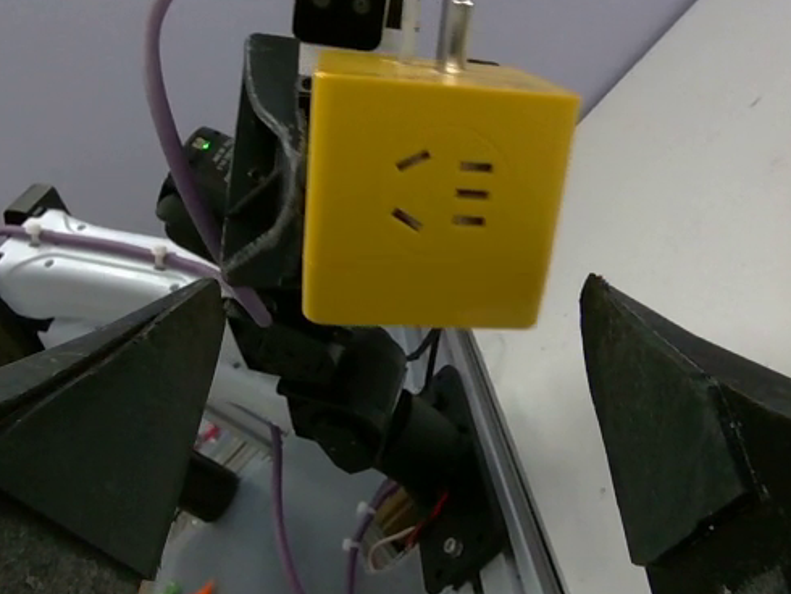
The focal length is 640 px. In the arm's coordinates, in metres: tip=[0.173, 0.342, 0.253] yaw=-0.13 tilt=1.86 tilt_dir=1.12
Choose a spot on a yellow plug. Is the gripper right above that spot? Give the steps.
Yellow plug: at (438, 168)
Where the gripper would land: (398, 296)
Gap right in the picture ≈ 0.029 m
Gap up in the picture ≈ 0.005 m
Picture right, in the arm's axes = (cos(yaw), sin(yaw)) = (cos(-0.13), sin(-0.13)) = (0.992, -0.130)
Picture up, in the arm's axes = (-sin(yaw), cos(yaw)) = (0.130, 0.992)
Move = gap right × picture right + gap up × picture up = 0.029 × (0.992, -0.130) + 0.005 × (0.130, 0.992) = (0.029, 0.001) m
New position = tip + move = (0.173, 0.342) + (0.029, 0.001) = (0.202, 0.343) m
Distance to move = √(0.029² + 0.001²) = 0.029 m
Lined up (within 0.02 m)? 0.029 ≥ 0.02, so no
